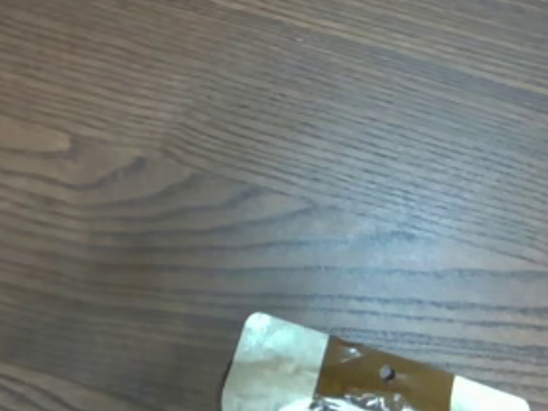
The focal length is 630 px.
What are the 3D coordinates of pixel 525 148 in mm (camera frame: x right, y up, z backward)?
(135, 30, -337)

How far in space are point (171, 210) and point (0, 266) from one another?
9.3 cm

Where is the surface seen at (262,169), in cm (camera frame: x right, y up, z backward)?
(-0.6, 1.8, -33.2)

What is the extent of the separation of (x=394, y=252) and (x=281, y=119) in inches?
3.62

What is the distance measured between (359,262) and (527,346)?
0.10 meters

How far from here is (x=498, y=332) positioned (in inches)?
12.88

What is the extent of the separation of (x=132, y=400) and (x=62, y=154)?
133 mm

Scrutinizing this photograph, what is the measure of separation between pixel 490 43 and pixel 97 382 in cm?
27.4

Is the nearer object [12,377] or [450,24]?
[12,377]

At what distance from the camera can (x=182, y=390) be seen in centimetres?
32.0

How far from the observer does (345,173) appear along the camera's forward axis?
0.33 m

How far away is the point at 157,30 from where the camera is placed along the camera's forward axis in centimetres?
33.8

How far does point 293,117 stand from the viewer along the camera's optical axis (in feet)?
1.10

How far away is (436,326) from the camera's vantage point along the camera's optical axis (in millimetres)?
327

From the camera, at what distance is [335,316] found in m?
0.33

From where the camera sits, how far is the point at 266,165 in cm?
33.3

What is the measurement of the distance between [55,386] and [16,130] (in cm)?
13.4

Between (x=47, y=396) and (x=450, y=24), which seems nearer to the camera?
(x=47, y=396)

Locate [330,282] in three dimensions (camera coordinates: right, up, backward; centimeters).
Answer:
(2.9, -4.0, -32.8)

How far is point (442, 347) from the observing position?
0.33 metres
